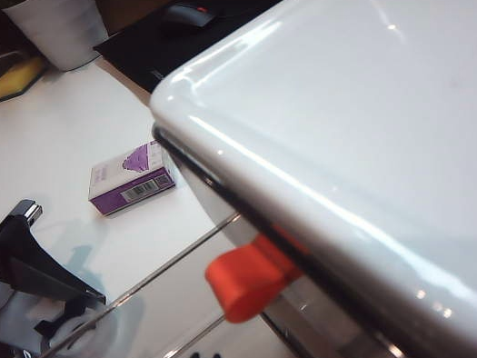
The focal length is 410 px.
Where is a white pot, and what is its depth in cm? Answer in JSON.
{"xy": [60, 24], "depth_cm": 74.0}
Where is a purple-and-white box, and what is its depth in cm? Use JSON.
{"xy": [133, 180], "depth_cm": 36.7}
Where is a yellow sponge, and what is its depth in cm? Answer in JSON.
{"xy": [9, 77], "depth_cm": 82.3}
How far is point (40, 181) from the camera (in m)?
0.497
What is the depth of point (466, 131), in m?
0.072
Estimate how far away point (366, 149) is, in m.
0.078
